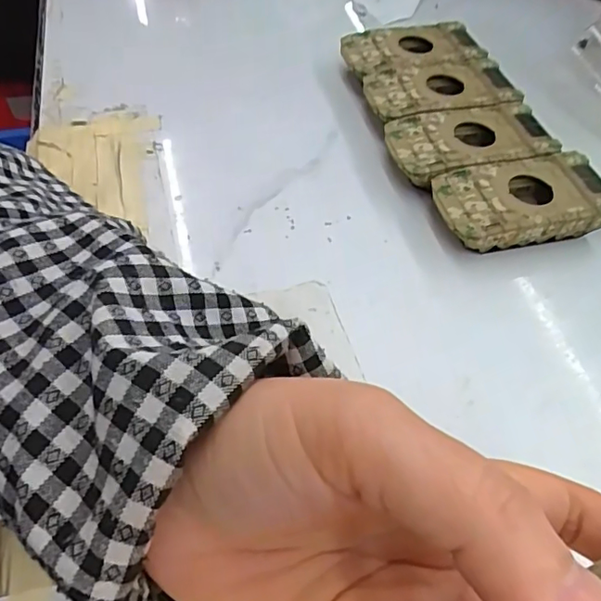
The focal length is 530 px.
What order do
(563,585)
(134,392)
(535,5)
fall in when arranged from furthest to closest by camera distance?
(535,5), (134,392), (563,585)

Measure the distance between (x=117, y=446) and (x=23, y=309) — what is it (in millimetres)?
58

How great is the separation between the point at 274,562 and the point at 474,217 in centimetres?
20.7

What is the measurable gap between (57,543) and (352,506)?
0.065 meters

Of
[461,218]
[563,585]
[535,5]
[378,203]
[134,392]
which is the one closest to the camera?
[563,585]

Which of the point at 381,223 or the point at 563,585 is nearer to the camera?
the point at 563,585

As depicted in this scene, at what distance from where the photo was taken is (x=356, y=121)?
0.352 metres

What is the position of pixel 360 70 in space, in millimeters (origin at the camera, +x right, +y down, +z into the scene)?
(40, -155, 359)

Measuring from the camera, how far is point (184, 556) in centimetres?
13.1

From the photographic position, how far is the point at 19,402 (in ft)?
0.413

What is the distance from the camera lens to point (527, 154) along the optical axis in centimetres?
31.0

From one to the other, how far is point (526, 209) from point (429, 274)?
0.195 feet

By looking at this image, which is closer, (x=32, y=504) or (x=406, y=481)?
(x=406, y=481)

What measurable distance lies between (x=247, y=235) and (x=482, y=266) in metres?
0.131

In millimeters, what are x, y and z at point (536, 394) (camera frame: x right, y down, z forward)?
(138, 55, 313)

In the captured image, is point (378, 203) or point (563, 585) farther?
point (378, 203)

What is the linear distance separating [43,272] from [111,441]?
67 millimetres

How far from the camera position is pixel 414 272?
294 millimetres

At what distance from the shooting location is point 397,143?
1.031ft

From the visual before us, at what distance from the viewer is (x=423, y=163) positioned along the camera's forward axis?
0.993 feet

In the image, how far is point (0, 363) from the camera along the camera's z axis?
0.135 metres

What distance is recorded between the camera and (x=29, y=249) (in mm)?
159

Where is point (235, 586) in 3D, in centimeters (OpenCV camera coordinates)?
(-1.6, 7.2, 13.2)
